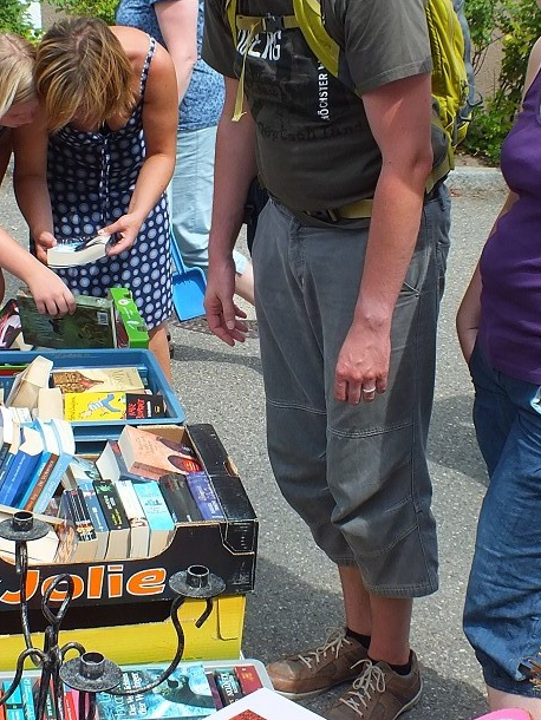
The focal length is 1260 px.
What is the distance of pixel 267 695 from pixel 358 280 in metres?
0.88

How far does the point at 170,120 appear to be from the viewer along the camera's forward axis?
3.88m

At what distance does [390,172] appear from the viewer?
2.37 m

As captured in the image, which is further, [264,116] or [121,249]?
[121,249]

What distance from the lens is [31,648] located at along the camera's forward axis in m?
1.99

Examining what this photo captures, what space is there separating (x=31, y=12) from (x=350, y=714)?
6945 millimetres

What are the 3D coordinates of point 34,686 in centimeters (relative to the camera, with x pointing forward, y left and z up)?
(238, 43, -60)

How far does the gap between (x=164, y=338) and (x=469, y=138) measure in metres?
4.82

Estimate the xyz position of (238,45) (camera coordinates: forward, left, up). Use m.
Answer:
(2.54, 0.07, 0.64)

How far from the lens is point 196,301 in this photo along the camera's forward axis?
4935mm

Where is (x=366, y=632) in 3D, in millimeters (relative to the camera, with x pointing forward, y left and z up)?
(3124, -234, -658)

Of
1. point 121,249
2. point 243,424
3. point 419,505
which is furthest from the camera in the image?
point 243,424

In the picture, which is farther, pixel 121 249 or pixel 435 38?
pixel 121 249

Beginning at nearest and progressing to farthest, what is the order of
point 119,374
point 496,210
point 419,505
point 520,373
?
1. point 520,373
2. point 419,505
3. point 119,374
4. point 496,210

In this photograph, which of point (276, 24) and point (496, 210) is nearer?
point (276, 24)

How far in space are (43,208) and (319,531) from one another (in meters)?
1.50

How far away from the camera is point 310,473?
9.46 feet

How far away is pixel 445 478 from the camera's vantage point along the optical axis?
14.3 ft

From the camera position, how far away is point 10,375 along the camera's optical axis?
3.40 metres

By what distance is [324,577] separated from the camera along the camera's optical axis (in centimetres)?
374

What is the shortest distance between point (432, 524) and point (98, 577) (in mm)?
776

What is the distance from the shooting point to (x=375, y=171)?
2.52 meters

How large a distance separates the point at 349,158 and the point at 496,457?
659 mm
